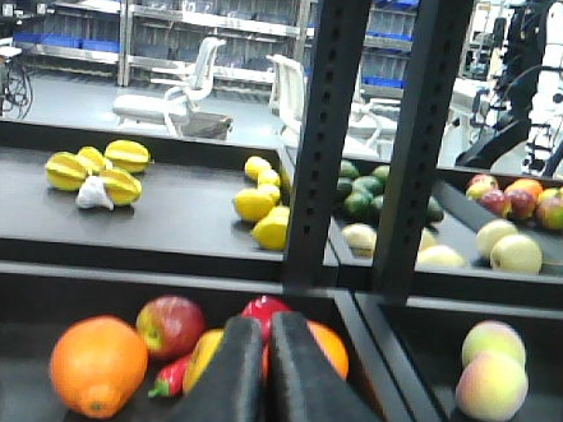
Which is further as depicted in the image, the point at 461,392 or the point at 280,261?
the point at 280,261

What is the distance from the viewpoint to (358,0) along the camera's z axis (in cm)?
74.3

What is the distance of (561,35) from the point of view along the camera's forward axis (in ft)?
7.68

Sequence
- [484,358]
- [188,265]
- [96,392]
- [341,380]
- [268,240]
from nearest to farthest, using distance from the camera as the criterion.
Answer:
[341,380] → [96,392] → [484,358] → [188,265] → [268,240]

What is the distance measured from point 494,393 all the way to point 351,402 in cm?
66.2

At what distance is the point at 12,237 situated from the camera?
33.92 inches

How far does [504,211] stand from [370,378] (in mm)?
890

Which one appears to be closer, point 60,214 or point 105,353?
point 105,353

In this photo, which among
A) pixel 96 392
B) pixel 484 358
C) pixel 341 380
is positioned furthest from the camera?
pixel 484 358

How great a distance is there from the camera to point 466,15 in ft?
2.41

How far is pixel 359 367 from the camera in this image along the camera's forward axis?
0.69m

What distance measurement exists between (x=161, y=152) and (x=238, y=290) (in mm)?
830

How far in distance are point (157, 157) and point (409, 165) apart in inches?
35.31

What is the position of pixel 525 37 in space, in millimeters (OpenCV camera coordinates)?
(949, -678, 2490)

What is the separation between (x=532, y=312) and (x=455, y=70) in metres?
0.35

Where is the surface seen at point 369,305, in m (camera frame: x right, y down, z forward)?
(0.113, 0.121, 0.817)

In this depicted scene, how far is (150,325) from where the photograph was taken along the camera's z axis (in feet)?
2.37

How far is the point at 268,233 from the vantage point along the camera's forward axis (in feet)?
3.64

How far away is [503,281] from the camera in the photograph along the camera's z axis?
0.96m

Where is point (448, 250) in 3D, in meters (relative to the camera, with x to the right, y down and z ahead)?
(0.268, 0.063, 1.022)

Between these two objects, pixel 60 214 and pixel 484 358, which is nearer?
pixel 484 358

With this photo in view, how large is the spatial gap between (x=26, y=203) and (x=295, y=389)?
1174 millimetres

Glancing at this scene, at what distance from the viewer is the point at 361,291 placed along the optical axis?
942 mm
